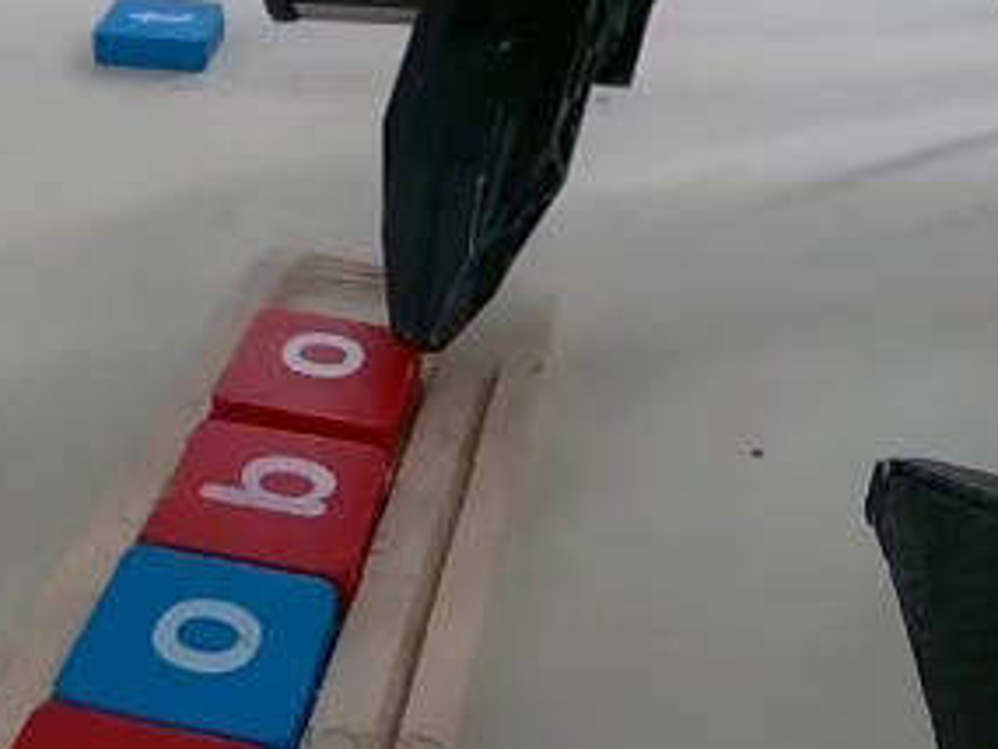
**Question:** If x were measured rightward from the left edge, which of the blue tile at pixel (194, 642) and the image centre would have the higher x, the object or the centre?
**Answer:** the centre

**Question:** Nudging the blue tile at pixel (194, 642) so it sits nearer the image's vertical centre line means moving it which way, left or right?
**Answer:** right

